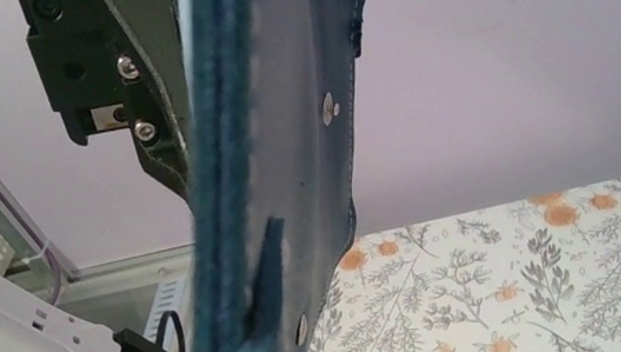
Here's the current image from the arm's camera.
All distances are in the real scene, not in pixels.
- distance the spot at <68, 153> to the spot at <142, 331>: 223mm
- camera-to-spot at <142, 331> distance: 646mm
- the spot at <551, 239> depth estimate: 571mm
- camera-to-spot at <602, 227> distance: 562mm
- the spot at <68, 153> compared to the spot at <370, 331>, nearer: The spot at <370, 331>
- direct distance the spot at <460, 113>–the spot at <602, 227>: 164mm
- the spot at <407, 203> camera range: 673mm
